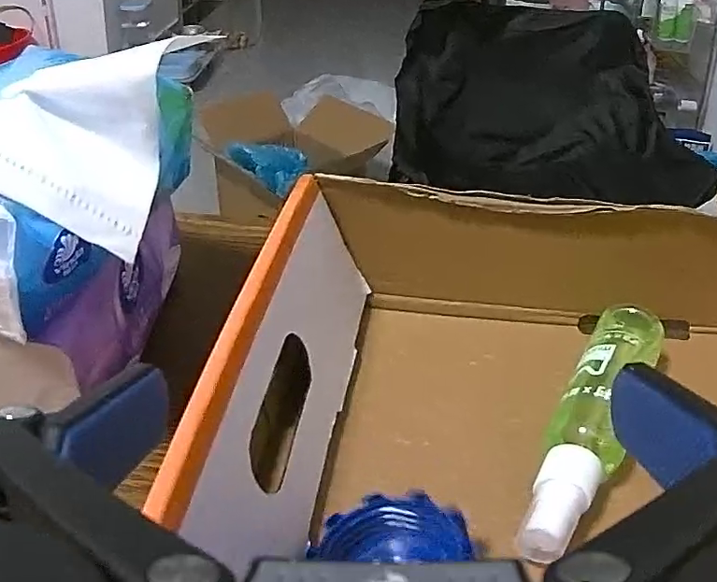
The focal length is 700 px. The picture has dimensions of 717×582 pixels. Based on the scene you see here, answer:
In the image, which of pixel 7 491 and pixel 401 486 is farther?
pixel 401 486

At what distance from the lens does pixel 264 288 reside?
0.245 m

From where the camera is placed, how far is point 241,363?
0.721ft

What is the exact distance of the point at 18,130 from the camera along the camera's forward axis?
0.234m

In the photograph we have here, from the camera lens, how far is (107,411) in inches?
4.66

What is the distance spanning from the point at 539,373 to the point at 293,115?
1819mm

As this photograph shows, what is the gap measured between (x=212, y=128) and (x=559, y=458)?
1.623 m

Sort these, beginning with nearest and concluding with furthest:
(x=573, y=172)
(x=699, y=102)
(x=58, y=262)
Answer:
(x=58, y=262) < (x=573, y=172) < (x=699, y=102)

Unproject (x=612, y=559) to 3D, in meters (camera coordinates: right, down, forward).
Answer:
(0.025, 0.028, 0.065)

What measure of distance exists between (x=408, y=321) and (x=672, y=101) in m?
1.723

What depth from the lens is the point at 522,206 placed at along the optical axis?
305 millimetres

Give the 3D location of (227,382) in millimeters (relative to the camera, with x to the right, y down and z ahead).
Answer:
(-40, 28, 210)

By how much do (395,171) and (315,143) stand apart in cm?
73.8

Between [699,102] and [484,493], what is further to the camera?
[699,102]

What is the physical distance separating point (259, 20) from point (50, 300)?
11.256ft

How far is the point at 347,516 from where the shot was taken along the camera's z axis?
0.228 m

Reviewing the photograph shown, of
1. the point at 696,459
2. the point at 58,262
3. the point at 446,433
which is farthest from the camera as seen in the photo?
the point at 446,433

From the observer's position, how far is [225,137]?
1.679m

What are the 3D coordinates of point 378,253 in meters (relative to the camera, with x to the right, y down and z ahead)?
(0.009, -0.018, 0.331)

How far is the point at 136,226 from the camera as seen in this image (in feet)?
0.823

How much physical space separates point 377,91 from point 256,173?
0.726 m

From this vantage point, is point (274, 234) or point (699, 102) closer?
point (274, 234)

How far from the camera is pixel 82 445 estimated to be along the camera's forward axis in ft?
0.356
